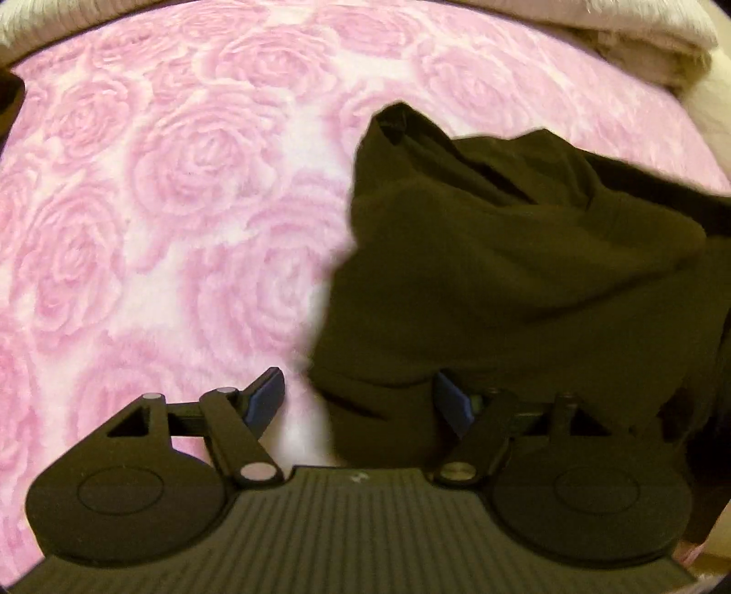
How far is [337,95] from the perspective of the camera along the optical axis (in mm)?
239

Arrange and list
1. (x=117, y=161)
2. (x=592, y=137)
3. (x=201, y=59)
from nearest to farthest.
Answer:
(x=117, y=161) → (x=201, y=59) → (x=592, y=137)

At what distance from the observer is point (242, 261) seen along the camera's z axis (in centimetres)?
18.3

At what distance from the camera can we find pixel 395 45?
284 millimetres

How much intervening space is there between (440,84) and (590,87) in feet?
1.03

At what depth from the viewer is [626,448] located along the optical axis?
0.06 m

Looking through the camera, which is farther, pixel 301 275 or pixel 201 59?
pixel 201 59

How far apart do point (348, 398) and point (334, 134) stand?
0.18 meters

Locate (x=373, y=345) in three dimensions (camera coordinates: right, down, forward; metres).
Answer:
(0.005, 0.023, 0.162)

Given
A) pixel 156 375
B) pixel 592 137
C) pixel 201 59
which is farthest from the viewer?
pixel 592 137

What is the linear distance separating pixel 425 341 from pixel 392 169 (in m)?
0.10

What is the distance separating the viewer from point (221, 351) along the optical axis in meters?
0.17

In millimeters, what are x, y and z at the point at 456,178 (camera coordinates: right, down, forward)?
(59, -74, 201)

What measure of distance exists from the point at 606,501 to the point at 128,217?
25.4 cm

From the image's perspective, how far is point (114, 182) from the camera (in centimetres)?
18.2

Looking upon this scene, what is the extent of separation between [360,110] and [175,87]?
163mm

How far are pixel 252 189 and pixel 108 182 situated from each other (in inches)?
4.45

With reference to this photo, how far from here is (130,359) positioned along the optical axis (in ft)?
0.51

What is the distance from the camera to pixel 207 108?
0.705 ft

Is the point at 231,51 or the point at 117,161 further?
the point at 231,51

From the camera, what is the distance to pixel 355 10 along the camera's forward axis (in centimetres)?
29.4

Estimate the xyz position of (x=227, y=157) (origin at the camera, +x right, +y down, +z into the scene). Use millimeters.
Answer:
(-91, -93, 203)

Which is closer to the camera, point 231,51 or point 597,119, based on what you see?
point 231,51
